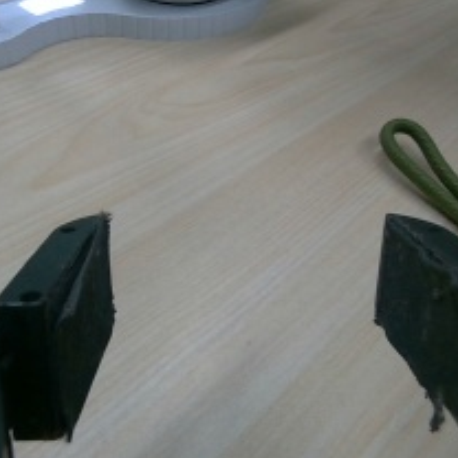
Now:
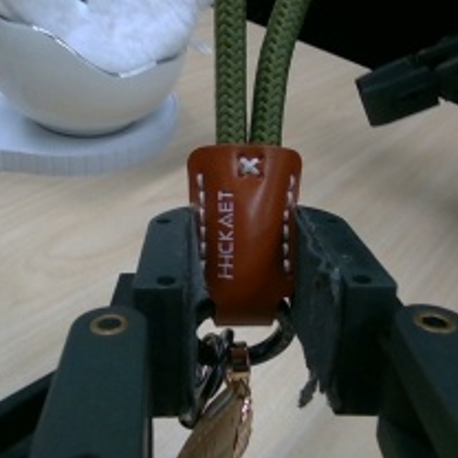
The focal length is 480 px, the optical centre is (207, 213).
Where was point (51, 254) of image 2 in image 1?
[163, 101]
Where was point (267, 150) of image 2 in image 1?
moved
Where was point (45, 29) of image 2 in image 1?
out of view
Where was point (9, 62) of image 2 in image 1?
out of view
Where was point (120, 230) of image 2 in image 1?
[223, 84]
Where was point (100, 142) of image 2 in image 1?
[196, 7]
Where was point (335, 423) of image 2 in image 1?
hidden
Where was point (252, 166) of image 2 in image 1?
moved
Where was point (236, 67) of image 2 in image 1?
moved
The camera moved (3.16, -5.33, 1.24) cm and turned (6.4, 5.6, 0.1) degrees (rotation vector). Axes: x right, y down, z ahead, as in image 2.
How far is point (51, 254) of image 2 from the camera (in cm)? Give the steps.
In image 1: (163, 101)
Lens distortion: small
With the camera's turn undone = (163, 101) rotated by (-6.4, -5.6, -0.1) degrees = (116, 155)
Shift in y = 155 - 254 = -99 px
Pixels from centre = 155 - 213 = -58 px
Depth = (focal length * move down - pixels from centre * move ahead) / shift = (480 * (-5.33) - (-58) * 1.24) / (-99) = (-2558.4 - (-71.92)) / (-99) = -2486.48 / (-99) = 25.1 cm
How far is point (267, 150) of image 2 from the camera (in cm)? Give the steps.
In image 1: it moved, so can't triangulate
Depth ~ 10.0 cm
